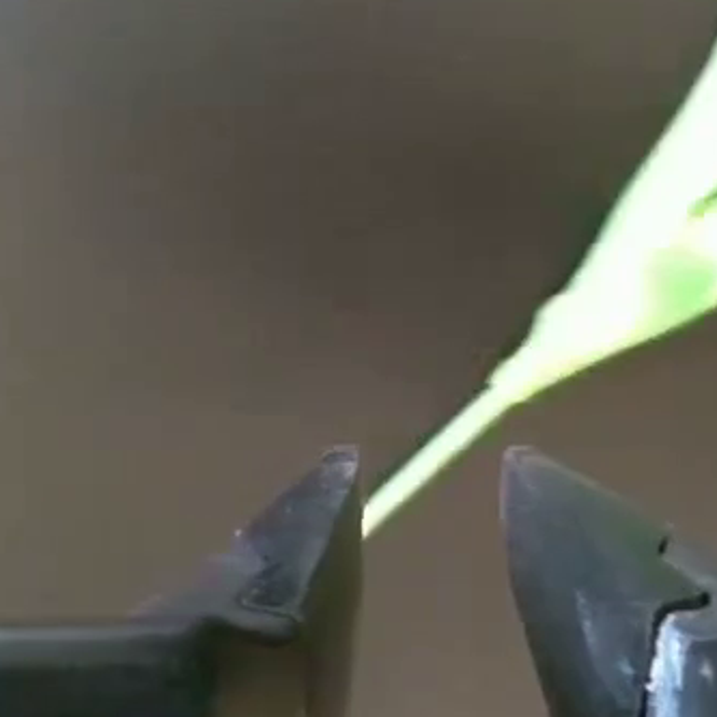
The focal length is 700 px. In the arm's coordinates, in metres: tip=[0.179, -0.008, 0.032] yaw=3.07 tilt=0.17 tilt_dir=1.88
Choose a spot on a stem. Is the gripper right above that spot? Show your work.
Stem: at (489, 405)
Spot straight below the gripper: (419, 345)
Offset right in the picture ≈ 0.017 m
Offset up in the picture ≈ -0.016 m
Picture right, in the arm's axes = (cos(yaw), sin(yaw)) = (cos(3.07), sin(3.07)) = (-0.997, 0.072)
Picture up, in the arm's axes = (-sin(yaw), cos(yaw)) = (-0.072, -0.997)
Move = offset right × picture right + offset up × picture up = 0.017 × (-0.997, 0.072) + (-0.016) × (-0.072, -0.997) = (-0.016, 0.017) m
Target = tip + move = (0.179, -0.008) + (-0.016, 0.017) = (0.163, 0.009) m
Distance to move = √((-0.016)² + 0.017²) = 0.023 m
Lined up (within 0.02 m)? 0.023 ≥ 0.02, so no
